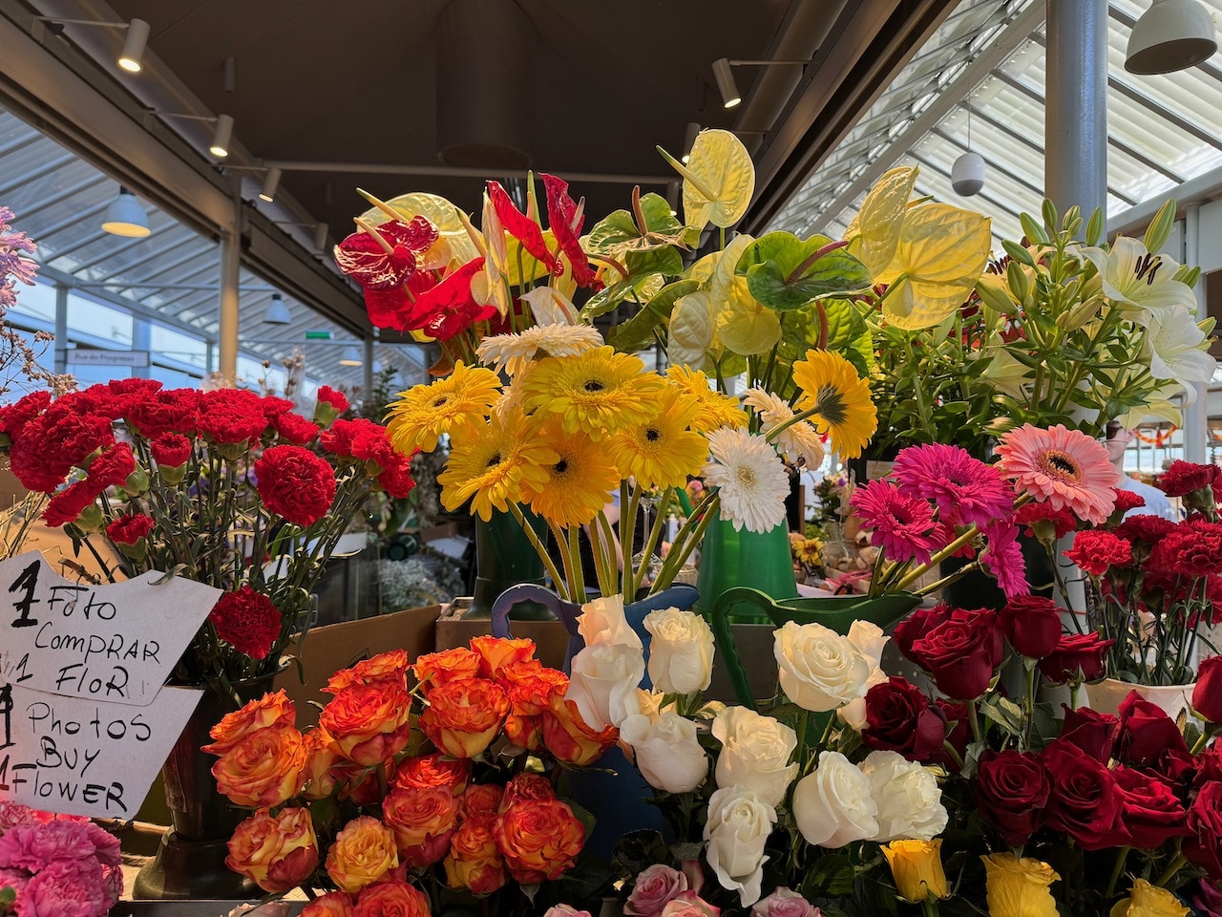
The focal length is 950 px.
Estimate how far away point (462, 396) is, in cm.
68.3
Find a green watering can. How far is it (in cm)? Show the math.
Position in the image: (801, 614)
Opposite edges: (715, 636), (917, 597)
Apparent size = √((917 - 715)² + (636 - 597)²) = 206 px
True size ≈ 15.3 cm
Depth = focal length · true size / apparent size = 950 · 15.3 / 206 = 70.6 cm
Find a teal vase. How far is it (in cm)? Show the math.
Position in the image: (745, 567)
Opposite edges: (698, 573), (792, 562)
Apparent size = √((792 - 698)² + (573 - 562)²) = 95 px
True size ≈ 8.7 cm
Depth = focal length · true size / apparent size = 950 · 8.7 / 95 = 87.0 cm
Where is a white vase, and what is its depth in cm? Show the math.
Position in the image: (1148, 693)
Opposite edges: (1086, 693), (1191, 698)
Apparent size = √((1191 - 1086)² + (698 - 693)²) = 105 px
True size ≈ 9.1 cm
Depth = focal length · true size / apparent size = 950 · 9.1 / 105 = 82.3 cm
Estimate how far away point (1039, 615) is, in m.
0.63
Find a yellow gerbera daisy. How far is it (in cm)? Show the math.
Position in the image: (593, 392)
Opposite edges: (522, 388), (662, 393)
Apparent size = √((662 - 522)² + (393 - 388)²) = 140 px
True size ≈ 9.5 cm
Depth = focal length · true size / apparent size = 950 · 9.5 / 140 = 64.5 cm
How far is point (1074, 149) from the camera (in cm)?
128.3
